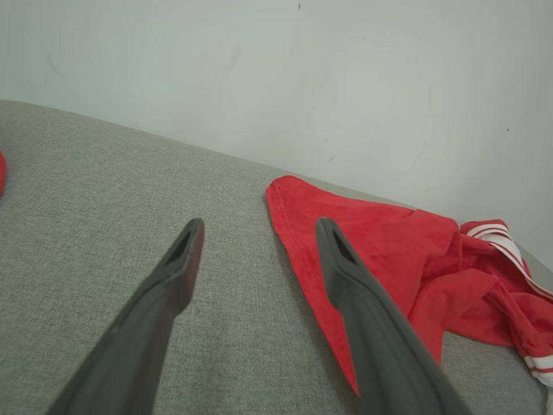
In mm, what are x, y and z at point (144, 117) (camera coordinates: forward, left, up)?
(495, 243, 165)

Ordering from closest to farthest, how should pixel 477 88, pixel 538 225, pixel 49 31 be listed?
pixel 49 31, pixel 477 88, pixel 538 225

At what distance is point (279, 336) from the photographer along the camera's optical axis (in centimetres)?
18.5

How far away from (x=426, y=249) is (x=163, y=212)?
0.221 m

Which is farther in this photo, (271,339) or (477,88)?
(477,88)

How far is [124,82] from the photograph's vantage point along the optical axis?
46.0 cm

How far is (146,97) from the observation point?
0.478 m

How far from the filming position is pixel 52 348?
0.132 metres

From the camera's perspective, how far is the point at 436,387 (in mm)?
54

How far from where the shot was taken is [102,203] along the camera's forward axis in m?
0.216

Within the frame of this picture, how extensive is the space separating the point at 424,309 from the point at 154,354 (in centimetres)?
20.8

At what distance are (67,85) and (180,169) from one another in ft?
1.096

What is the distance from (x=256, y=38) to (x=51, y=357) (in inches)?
19.72

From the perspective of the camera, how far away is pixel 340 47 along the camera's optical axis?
1.638 ft

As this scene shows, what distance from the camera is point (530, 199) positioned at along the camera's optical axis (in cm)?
75.8

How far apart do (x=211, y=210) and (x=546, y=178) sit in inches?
34.66

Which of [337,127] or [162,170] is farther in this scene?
[337,127]

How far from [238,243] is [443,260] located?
179 millimetres

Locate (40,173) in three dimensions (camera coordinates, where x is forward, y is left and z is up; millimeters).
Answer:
(218, 198, 29)

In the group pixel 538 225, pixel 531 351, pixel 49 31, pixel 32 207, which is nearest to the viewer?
pixel 32 207

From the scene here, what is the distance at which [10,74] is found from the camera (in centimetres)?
41.7

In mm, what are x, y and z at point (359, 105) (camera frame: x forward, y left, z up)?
(558, -160, 199)

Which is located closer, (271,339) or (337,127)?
(271,339)
